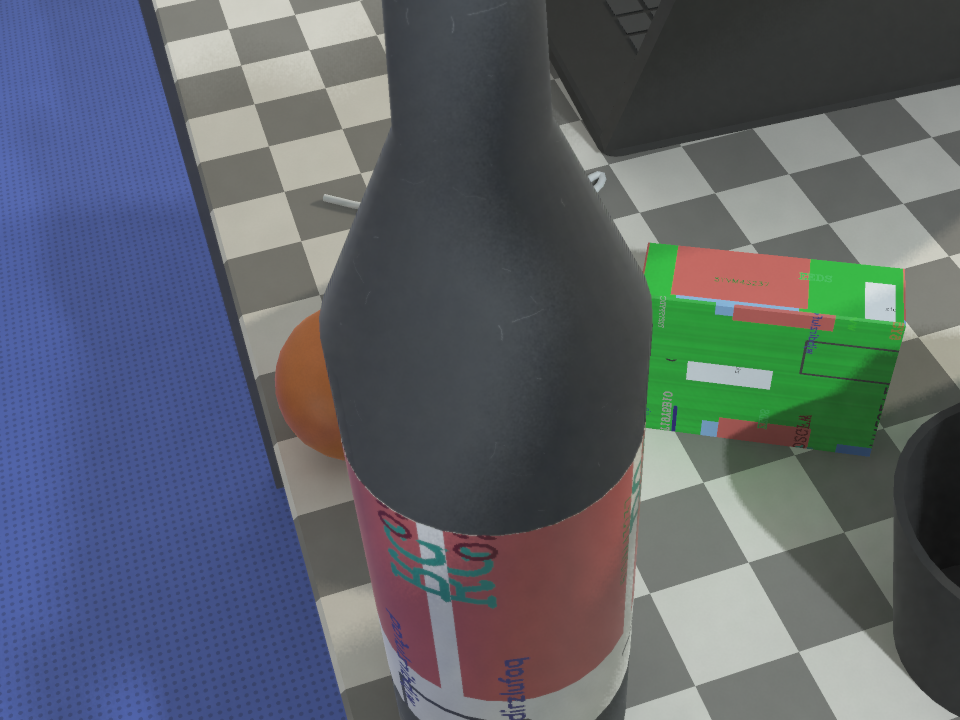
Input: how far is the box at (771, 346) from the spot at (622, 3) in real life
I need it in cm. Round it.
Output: 30 cm
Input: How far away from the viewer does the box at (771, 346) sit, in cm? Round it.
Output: 45 cm
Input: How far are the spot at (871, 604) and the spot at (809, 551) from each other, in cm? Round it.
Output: 3 cm
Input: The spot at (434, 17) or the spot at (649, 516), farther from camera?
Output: the spot at (649, 516)
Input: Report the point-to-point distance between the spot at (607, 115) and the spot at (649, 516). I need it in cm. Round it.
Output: 23 cm
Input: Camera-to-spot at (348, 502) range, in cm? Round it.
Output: 48 cm
